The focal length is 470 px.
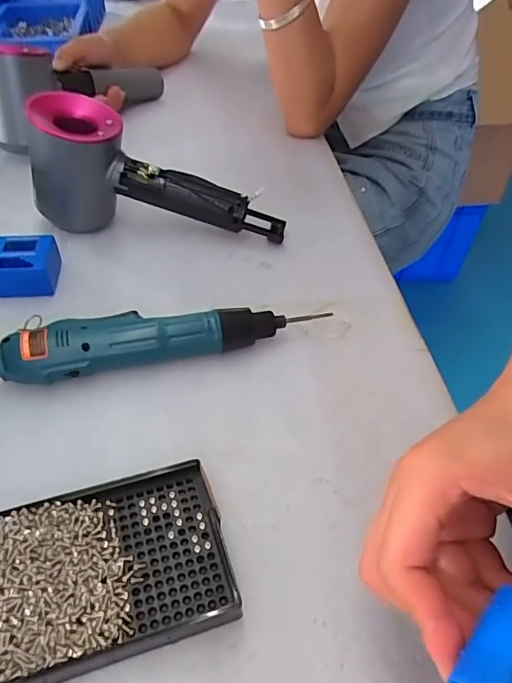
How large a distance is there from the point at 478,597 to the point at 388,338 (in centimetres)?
23.2

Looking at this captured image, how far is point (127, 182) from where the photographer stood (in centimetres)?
44.0

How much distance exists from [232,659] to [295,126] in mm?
582

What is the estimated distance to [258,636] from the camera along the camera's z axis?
0.24 meters

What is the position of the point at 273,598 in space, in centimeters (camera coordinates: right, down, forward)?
(1.0, 14.2, 25.1)

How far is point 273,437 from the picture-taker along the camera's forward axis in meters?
0.33

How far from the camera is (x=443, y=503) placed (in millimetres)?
179

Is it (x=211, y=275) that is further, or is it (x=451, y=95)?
(x=451, y=95)

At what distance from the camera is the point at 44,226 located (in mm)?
467

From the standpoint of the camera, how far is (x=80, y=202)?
1.470 feet

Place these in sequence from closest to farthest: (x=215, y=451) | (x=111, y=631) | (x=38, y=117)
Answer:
(x=111, y=631), (x=215, y=451), (x=38, y=117)

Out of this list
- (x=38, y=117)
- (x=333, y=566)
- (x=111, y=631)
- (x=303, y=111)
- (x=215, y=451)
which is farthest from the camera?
(x=303, y=111)

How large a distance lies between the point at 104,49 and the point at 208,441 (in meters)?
0.55

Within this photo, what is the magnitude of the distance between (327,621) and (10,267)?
351 millimetres

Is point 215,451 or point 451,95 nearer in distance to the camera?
point 215,451

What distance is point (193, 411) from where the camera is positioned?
337 millimetres

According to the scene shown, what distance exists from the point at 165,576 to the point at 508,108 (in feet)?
3.81

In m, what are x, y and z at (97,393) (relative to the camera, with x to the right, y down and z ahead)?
(-0.113, 0.037, 0.331)

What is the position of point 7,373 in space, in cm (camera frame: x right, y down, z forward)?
(-17.4, 2.3, 32.8)

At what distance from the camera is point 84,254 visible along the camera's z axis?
448 mm

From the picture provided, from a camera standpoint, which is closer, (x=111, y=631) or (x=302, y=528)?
(x=111, y=631)

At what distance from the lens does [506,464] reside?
18.0cm

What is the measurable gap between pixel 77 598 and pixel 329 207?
1.442 feet
